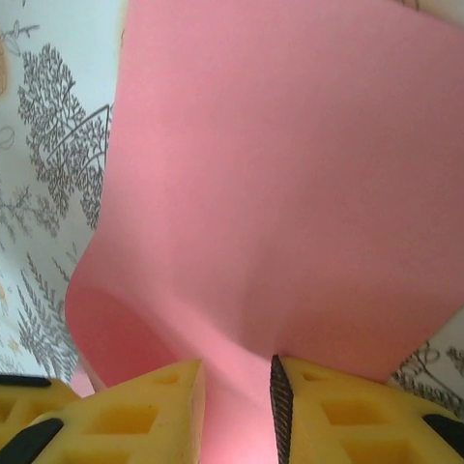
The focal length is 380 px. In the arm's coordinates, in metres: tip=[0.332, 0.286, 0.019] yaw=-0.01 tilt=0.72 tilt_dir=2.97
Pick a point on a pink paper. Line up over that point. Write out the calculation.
Pink paper: pixel (324, 163)
Going straight down, the gripper lands at: (255, 363)
Offset right in the image ~ 0.016 m
Offset up in the image ~ 0.053 m
Image right, in the arm's axes = (cos(yaw), sin(yaw)) = (cos(-0.01), sin(-0.01)) = (1.000, -0.010)
Image up, in the arm's axes = (-sin(yaw), cos(yaw)) = (0.010, 1.000)
Move = offset right * image right + offset up * image up = 0.016 * (1.000, -0.010) + 0.053 * (0.010, 1.000) = (0.017, 0.053) m
Goal = tip + move = (0.332, 0.286) + (0.017, 0.053) = (0.349, 0.339) m
Length of the move = sqrt(0.017**2 + 0.053**2) = 0.056 m
Lined up to begin with (within 0.02 m)? 0.056 >= 0.02, so no
